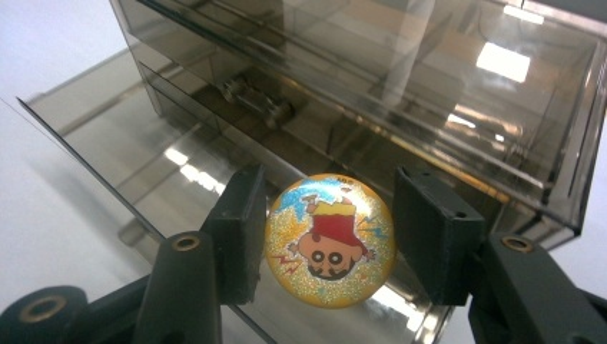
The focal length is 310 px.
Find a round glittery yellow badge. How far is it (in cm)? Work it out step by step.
Position in the image: (329, 230)
Edge pixels: (329, 175), (329, 307)
Size in pixels = 307 − 175 = 132 px
True size ≈ 3.5 cm
Distance from the camera = focal length × true size ÷ size in pixels = 310 × 3.5 ÷ 132 = 8.2 cm
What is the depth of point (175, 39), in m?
0.157
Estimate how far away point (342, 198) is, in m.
0.087
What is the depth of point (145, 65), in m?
0.199
